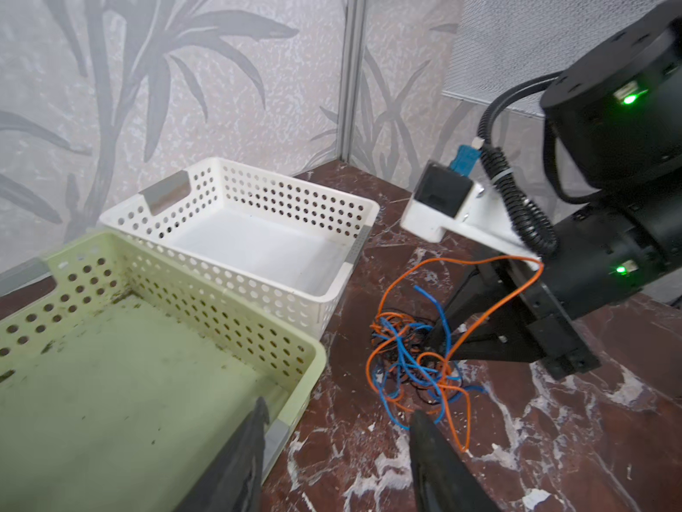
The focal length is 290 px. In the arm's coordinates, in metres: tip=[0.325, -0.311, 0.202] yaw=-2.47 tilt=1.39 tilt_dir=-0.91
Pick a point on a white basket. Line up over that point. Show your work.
White basket: pixel (265, 199)
Where the gripper would land: below the image
Gap right in the image ≈ -0.104 m
Gap up in the image ≈ 0.409 m
Image right, in the arm's axes = (cos(yaw), sin(yaw)) = (cos(-2.47), sin(-2.47)) = (-0.783, -0.622)
Image up, in the arm's axes = (-sin(yaw), cos(yaw)) = (0.622, -0.783)
Move = gap right * image right + gap up * image up = -0.104 * (-0.783, -0.622) + 0.409 * (0.622, -0.783) = (0.336, -0.256) m
Target = tip + move = (0.325, -0.311) + (0.336, -0.256) = (0.661, -0.567) m
Distance to move = sqrt(0.336^2 + (-0.256)^2) = 0.422 m
Lined up to begin with (within 0.02 m)? 0.422 >= 0.02, so no
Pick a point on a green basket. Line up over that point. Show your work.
Green basket: pixel (192, 298)
Where the gripper would land: below the image
Gap right in the image ≈ -0.138 m
Gap up in the image ≈ 0.179 m
Image right, in the arm's axes = (cos(yaw), sin(yaw)) = (cos(-2.47), sin(-2.47)) = (-0.783, -0.622)
Image up, in the arm's axes = (-sin(yaw), cos(yaw)) = (0.622, -0.783)
Move = gap right * image right + gap up * image up = -0.138 * (-0.783, -0.622) + 0.179 * (0.622, -0.783) = (0.219, -0.054) m
Target = tip + move = (0.325, -0.311) + (0.219, -0.054) = (0.544, -0.365) m
Distance to move = sqrt(0.219^2 + (-0.054)^2) = 0.226 m
Lined up to begin with (within 0.02 m)? 0.226 >= 0.02, so no
